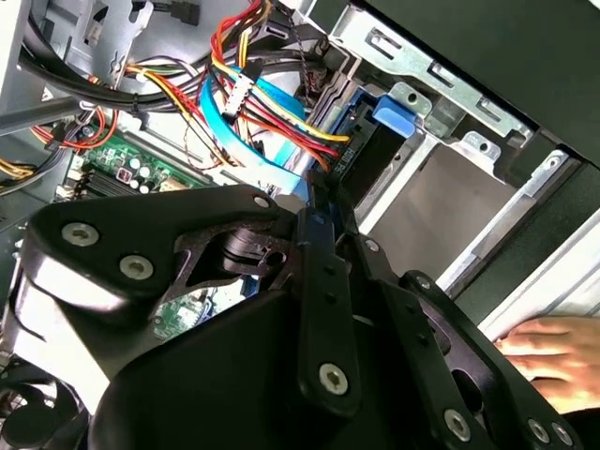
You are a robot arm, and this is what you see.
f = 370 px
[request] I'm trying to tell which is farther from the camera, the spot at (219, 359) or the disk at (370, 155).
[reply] The disk at (370, 155).
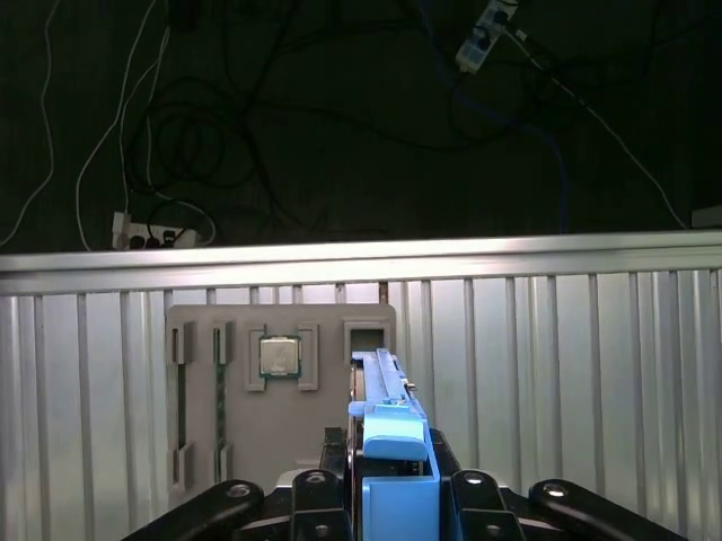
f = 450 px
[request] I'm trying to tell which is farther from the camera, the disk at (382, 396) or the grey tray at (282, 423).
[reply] The grey tray.
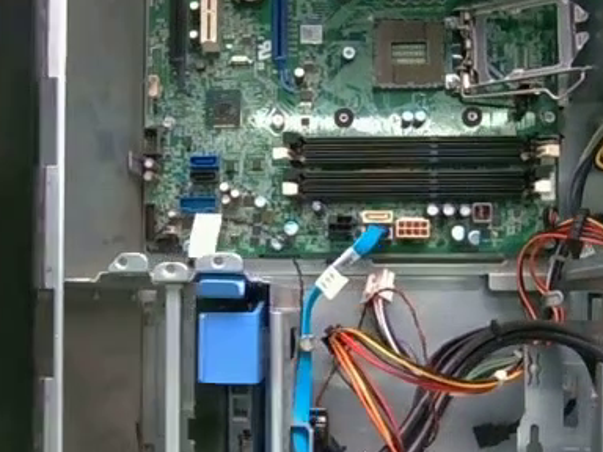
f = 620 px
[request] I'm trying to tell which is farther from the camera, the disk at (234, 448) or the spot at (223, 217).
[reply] The spot at (223, 217).
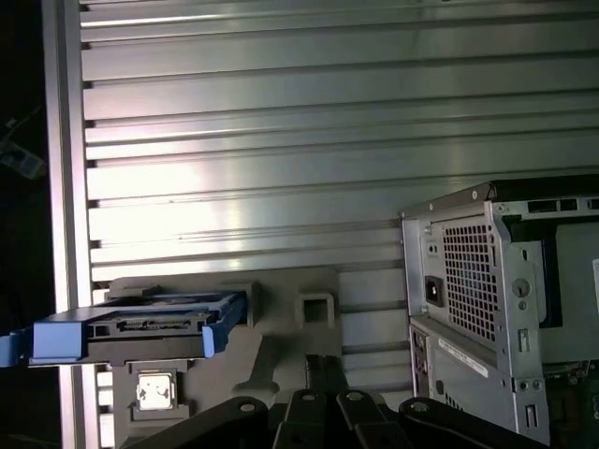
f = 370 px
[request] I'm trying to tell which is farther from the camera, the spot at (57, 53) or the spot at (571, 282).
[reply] The spot at (57, 53).
